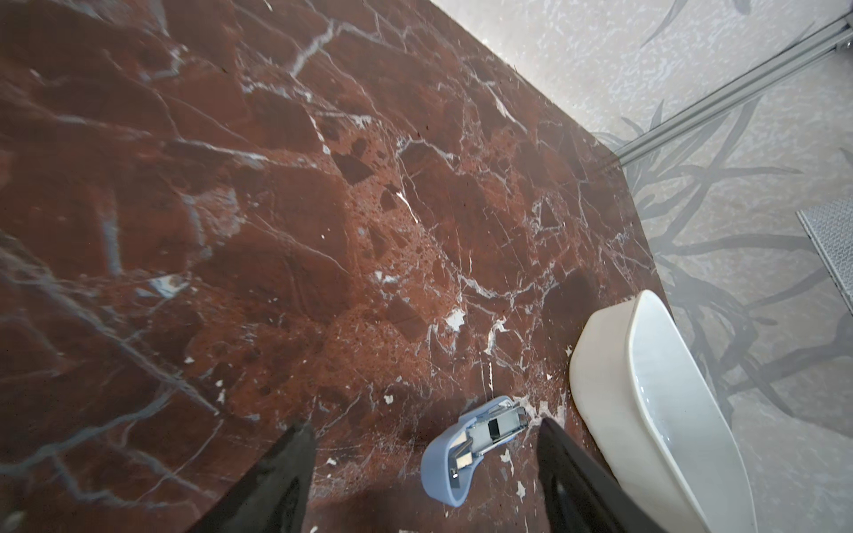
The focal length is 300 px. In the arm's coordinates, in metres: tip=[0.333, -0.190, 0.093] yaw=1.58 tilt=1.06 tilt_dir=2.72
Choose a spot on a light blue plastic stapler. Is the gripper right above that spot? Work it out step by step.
Light blue plastic stapler: pixel (487, 426)
Where the gripper would land: (325, 431)
Error right in the image ≈ 0.104 m
Error up in the image ≈ 0.001 m
Image right, in the arm's axes = (cos(yaw), sin(yaw)) = (cos(1.58), sin(1.58)) = (-0.009, 1.000)
Image up, in the arm's axes = (-sin(yaw), cos(yaw)) = (-1.000, -0.009)
Move = error right × image right + error up × image up = 0.104 × (-0.009, 1.000) + 0.001 × (-1.000, -0.009) = (-0.002, 0.104) m
New position = tip + move = (0.333, -0.190) + (-0.002, 0.104) = (0.331, -0.086) m
Length of the move = √((-0.002)² + 0.104²) = 0.104 m
Lined up (within 0.02 m)? 0.104 ≥ 0.02, so no
